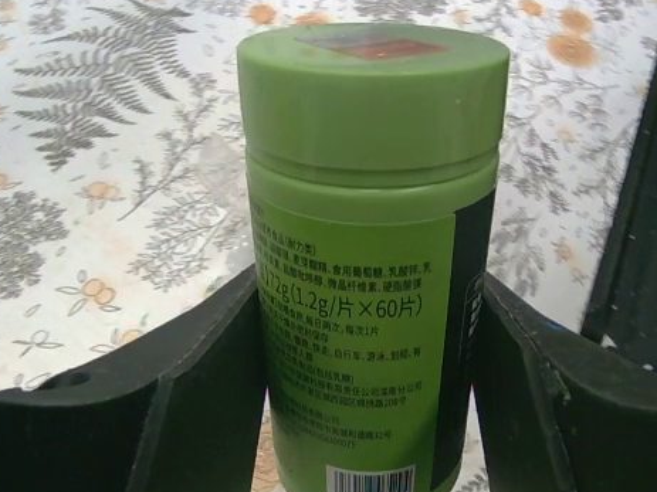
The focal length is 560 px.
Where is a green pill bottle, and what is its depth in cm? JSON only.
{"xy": [373, 122], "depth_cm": 8.5}
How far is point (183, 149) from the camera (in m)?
0.329
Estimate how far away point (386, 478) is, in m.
0.115
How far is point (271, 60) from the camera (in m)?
0.089
